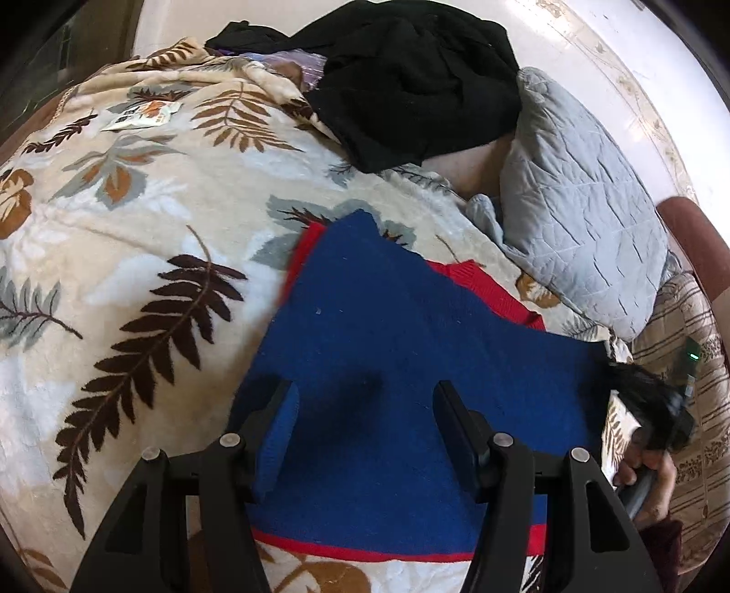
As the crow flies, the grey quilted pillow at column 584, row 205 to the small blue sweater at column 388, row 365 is 408 mm.
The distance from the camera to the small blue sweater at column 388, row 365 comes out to 167 mm.
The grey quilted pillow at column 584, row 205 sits 309 mm from the camera.
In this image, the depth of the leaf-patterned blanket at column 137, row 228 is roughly 154 mm.
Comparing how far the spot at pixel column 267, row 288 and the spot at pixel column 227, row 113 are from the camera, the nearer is the spot at pixel column 267, row 288.
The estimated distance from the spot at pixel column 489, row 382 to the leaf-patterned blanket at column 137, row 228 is 302 mm.
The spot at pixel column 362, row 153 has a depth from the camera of 314 mm.
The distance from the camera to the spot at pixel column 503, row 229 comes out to 354 mm.
